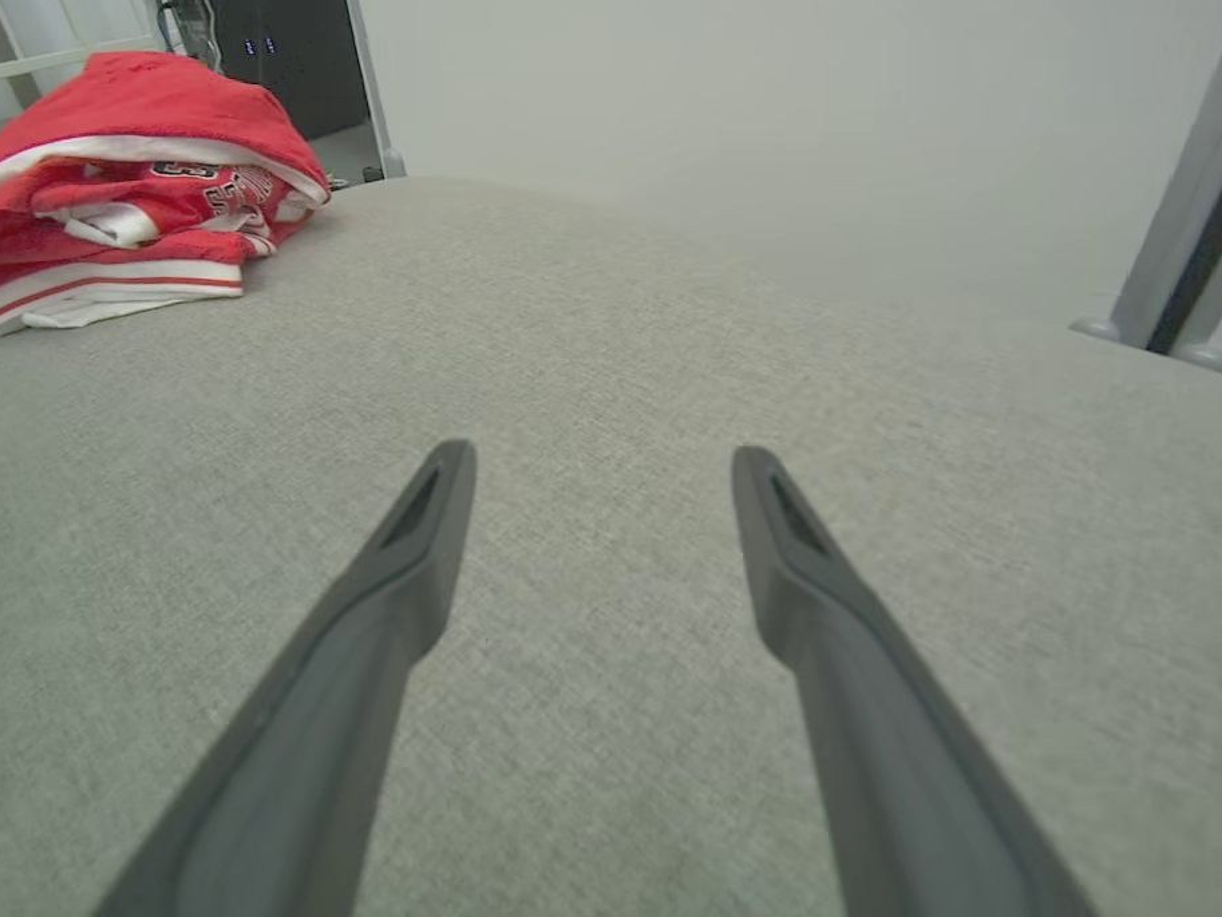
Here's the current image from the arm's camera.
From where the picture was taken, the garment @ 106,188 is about 324 millimetres away.
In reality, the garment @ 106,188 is 135 millimetres wide.
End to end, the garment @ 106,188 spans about 198 millimetres.
